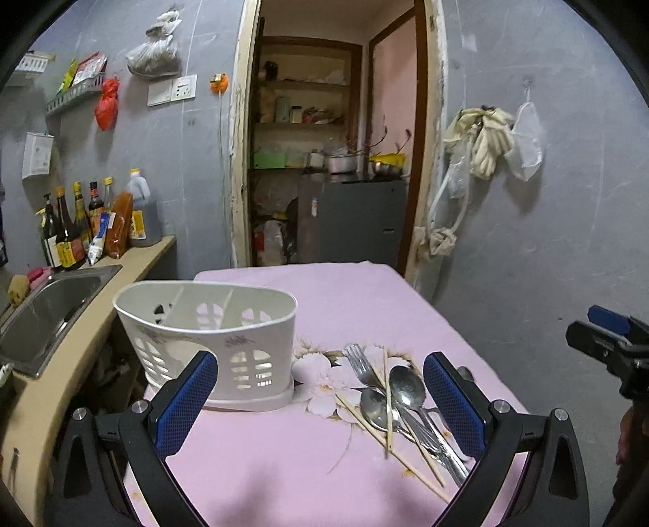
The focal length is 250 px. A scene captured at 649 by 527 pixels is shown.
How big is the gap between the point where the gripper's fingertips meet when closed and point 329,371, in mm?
193

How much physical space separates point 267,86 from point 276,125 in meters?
0.371

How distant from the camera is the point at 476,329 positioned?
807 mm

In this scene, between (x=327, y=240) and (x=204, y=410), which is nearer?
(x=204, y=410)

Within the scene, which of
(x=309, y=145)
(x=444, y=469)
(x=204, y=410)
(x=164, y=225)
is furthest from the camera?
(x=309, y=145)

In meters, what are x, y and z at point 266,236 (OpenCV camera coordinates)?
(-0.373, -0.315, 1.675)

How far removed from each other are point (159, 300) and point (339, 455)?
24.8 cm

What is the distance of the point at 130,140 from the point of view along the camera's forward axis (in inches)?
21.21

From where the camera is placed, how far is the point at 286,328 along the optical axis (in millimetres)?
210

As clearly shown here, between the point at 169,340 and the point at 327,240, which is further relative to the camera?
the point at 327,240

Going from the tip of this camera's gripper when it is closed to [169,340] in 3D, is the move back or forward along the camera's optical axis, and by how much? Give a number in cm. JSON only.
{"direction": "forward", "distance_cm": 5.1}

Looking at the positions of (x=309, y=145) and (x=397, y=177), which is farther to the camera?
(x=309, y=145)

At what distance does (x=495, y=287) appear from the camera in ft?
2.330

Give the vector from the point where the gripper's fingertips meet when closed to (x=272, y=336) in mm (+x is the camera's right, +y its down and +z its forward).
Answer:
(-41, 11, 74)

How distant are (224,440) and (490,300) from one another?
2.913 feet

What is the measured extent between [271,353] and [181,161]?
0.732m

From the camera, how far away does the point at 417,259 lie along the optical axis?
3.264 ft

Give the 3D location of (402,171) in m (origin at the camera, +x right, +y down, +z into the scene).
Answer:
(0.465, -0.634, 1.273)

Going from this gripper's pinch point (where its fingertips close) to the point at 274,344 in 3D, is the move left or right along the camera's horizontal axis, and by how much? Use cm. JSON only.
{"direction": "left", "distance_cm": 4.0}

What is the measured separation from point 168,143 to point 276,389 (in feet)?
2.582

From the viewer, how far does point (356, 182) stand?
3.848 ft

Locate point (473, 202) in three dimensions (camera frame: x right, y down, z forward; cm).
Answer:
(57.4, -30.3, 77.6)

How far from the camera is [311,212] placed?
4.305 feet

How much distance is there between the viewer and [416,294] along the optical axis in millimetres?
503

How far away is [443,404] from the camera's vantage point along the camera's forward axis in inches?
3.29

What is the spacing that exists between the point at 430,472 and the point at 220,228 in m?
0.836

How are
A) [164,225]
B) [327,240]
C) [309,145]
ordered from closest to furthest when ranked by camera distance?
[164,225]
[327,240]
[309,145]
